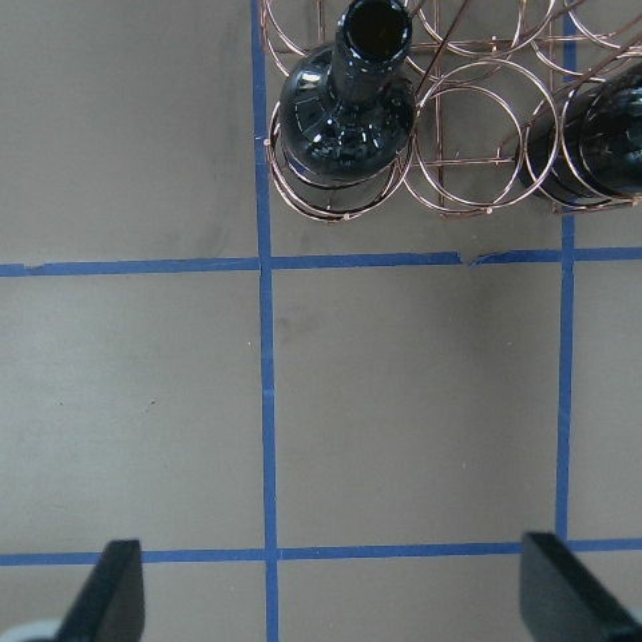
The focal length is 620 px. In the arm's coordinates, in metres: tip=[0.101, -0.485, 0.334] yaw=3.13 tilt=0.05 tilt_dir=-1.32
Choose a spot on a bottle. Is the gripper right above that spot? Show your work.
Bottle: pixel (348, 103)
Where the gripper would land: (303, 375)
Gap right in the image ≈ 0.018 m
Gap up in the image ≈ 0.152 m
Image right, in the arm's axes = (cos(yaw), sin(yaw)) = (cos(3.13), sin(3.13)) = (-1.000, 0.012)
Image up, in the arm's axes = (-sin(yaw), cos(yaw)) = (-0.012, -1.000)
Move = gap right · image right + gap up · image up = 0.018 · (-1.000, 0.012) + 0.152 · (-0.012, -1.000) = (-0.020, -0.152) m
Goal = tip + move = (0.101, -0.485) + (-0.020, -0.152) = (0.081, -0.637) m
Length of the move = √((-0.020)² + (-0.152)²) = 0.153 m
Lined up (within 0.02 m)? 0.153 ≥ 0.02, so no
